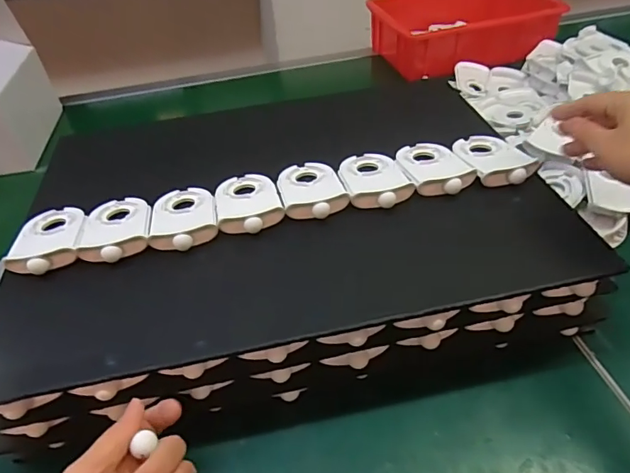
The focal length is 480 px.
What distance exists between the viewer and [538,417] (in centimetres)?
36.1

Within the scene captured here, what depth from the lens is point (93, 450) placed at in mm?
284

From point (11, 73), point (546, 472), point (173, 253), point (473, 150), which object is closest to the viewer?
point (546, 472)

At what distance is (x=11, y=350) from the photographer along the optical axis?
34.7cm

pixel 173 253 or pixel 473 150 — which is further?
pixel 473 150

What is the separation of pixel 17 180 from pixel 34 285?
0.38 m

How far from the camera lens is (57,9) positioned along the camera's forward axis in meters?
1.28

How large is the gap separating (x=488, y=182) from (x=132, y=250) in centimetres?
32.6

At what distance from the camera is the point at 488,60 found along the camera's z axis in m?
0.84

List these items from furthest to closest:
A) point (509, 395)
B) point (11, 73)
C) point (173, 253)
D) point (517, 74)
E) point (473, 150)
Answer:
point (517, 74)
point (11, 73)
point (473, 150)
point (173, 253)
point (509, 395)

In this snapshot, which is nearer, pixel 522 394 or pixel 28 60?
pixel 522 394

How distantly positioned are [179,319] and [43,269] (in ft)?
0.46

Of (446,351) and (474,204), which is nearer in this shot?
(446,351)

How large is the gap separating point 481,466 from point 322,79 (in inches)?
46.55

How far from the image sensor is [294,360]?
349mm

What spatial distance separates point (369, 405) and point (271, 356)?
0.331 ft

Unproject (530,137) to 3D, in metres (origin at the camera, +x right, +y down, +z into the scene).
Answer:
(0.256, -0.117, 0.565)

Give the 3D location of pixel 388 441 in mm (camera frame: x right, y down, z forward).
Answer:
(56, 157, 366)

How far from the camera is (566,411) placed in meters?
0.37

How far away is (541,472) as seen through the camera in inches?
13.11

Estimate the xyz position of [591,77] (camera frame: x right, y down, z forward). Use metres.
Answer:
(0.360, -0.207, 0.621)

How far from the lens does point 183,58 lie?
1638 millimetres

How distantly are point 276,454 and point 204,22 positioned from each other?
1622 mm
